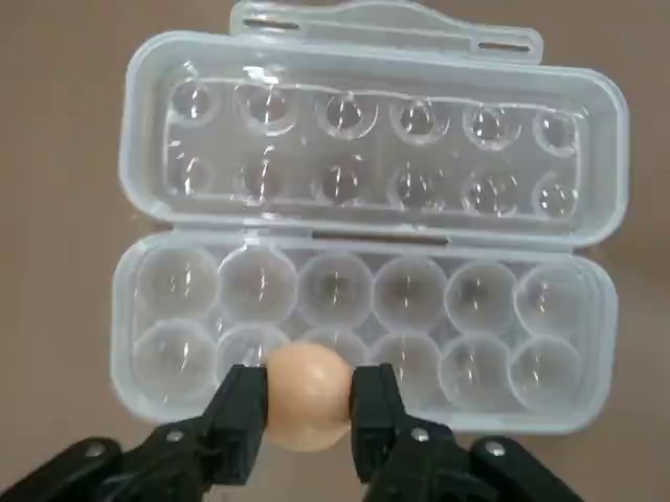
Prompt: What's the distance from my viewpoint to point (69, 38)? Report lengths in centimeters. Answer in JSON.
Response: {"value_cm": 24.3}

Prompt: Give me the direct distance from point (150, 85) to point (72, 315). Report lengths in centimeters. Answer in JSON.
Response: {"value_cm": 15.4}

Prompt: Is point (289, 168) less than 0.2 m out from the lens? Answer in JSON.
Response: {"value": false}

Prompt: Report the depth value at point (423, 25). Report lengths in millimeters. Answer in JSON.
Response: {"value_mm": 241}

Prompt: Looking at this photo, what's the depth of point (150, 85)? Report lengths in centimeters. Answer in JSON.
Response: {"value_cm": 23.6}

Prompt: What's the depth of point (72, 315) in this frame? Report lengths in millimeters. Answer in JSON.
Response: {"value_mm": 260}

